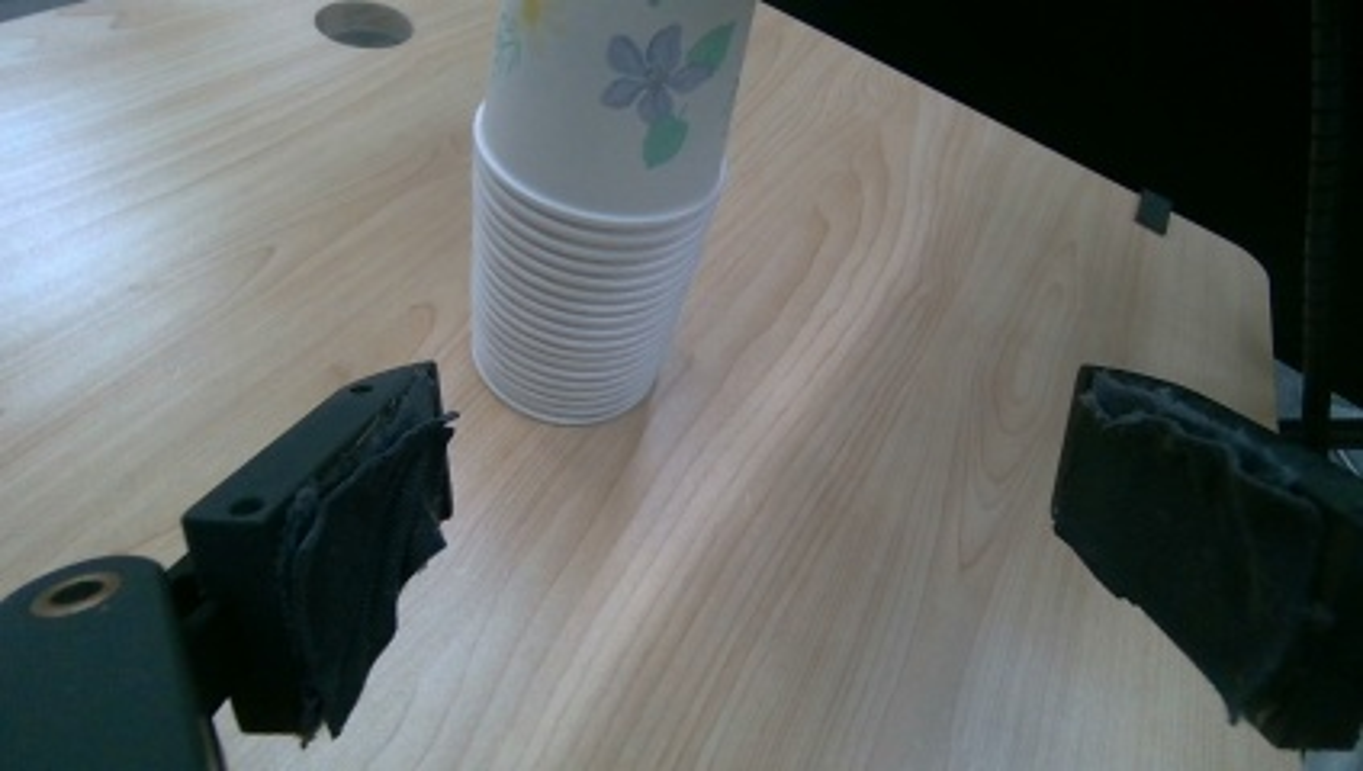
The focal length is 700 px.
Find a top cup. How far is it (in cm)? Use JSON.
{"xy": [612, 88], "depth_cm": 15.5}
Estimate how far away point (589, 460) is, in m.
0.24
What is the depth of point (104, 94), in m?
0.30
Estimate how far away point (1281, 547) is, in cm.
6.3
